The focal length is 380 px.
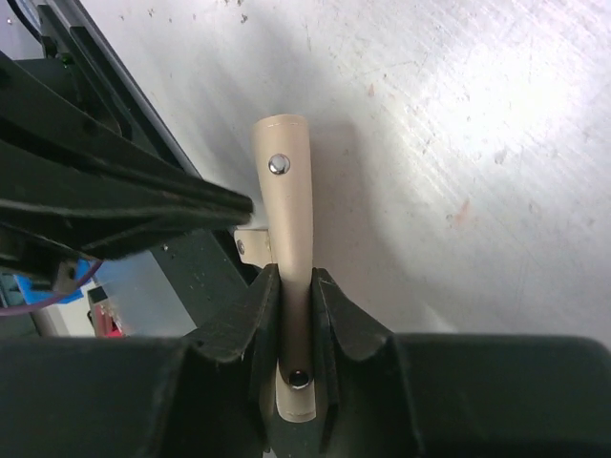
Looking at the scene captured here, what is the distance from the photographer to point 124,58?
0.29 meters

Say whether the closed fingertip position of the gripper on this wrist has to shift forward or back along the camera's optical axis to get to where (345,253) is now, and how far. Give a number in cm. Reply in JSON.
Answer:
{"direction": "forward", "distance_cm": 2.5}

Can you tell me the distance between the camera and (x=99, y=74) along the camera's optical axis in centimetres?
32.3

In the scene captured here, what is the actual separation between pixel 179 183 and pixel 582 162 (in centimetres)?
14.6

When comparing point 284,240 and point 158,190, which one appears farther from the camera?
point 158,190

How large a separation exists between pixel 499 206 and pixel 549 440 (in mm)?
97

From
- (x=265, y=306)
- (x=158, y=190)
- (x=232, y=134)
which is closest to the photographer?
(x=265, y=306)

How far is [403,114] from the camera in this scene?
0.419ft

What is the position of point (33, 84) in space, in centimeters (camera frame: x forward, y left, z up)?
(13.2, 9.6, 5.1)

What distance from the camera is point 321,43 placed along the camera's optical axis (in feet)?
0.47

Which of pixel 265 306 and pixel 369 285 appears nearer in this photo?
pixel 265 306

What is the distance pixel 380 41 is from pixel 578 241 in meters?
0.09

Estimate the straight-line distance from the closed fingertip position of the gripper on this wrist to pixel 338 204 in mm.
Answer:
38

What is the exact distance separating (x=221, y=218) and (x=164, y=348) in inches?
6.01

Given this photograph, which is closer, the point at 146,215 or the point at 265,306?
the point at 265,306

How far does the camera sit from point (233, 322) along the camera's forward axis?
8.8 cm

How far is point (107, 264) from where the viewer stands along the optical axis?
2.056 feet

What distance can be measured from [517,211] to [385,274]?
0.06m

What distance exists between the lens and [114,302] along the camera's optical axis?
0.71 meters

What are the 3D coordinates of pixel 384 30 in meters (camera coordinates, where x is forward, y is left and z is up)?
(0.123, -0.027, 0.065)

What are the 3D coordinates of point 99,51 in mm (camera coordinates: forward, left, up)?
(324, 178, 154)

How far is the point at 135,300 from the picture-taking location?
564 mm

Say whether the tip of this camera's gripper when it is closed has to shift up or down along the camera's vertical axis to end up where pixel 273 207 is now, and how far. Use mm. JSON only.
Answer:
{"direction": "up", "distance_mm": 25}

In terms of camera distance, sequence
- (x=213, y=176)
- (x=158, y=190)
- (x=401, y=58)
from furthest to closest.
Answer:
(x=213, y=176) > (x=158, y=190) > (x=401, y=58)

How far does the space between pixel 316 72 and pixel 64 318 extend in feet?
7.18

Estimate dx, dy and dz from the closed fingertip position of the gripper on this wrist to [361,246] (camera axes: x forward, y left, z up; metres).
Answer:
(0.015, -0.028, 0.010)

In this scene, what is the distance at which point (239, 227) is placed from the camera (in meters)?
0.20
